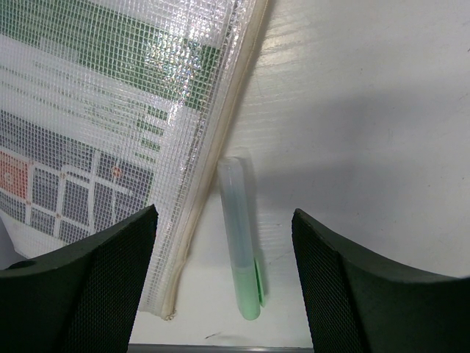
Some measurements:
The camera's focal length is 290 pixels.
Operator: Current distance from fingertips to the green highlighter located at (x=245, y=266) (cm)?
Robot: 6.5
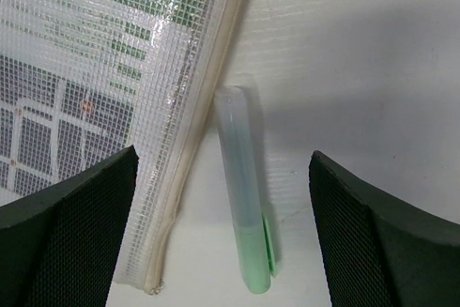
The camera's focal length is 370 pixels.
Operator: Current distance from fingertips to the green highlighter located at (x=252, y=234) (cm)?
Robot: 7.0
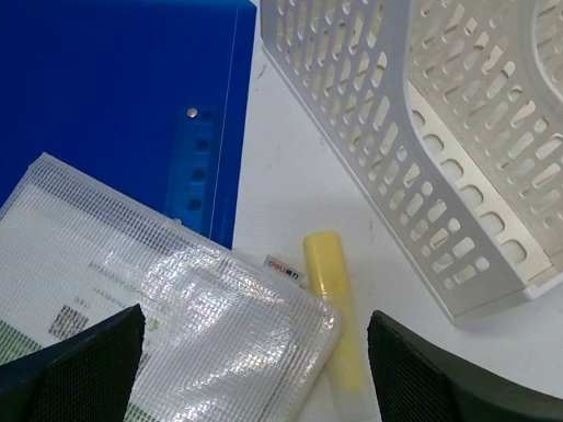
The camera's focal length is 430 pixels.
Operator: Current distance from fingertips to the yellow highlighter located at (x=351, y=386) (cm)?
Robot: 13.1
